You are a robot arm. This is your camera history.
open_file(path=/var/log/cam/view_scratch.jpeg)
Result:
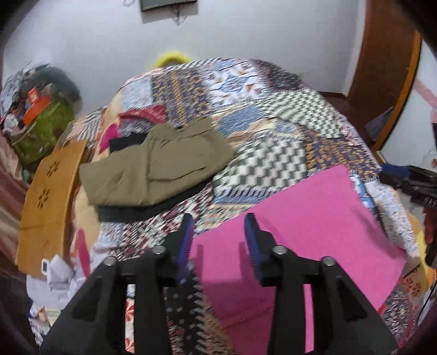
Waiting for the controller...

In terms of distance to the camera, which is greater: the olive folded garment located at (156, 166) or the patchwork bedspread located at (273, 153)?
The olive folded garment
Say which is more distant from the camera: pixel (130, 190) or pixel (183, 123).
Pixel (183, 123)
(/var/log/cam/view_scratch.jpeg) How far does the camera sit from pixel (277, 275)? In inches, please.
2.4 in
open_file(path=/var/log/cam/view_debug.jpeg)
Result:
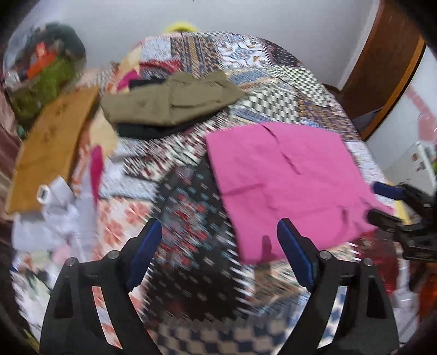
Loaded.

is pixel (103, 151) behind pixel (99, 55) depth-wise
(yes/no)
No
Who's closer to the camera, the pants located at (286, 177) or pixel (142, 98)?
The pants located at (286, 177)
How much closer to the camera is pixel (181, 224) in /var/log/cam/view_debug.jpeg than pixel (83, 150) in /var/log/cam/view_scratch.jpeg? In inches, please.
10.4 in
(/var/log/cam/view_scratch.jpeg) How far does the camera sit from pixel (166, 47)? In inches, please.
37.8 in
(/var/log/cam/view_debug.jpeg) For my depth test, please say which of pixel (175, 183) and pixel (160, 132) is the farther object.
Pixel (160, 132)
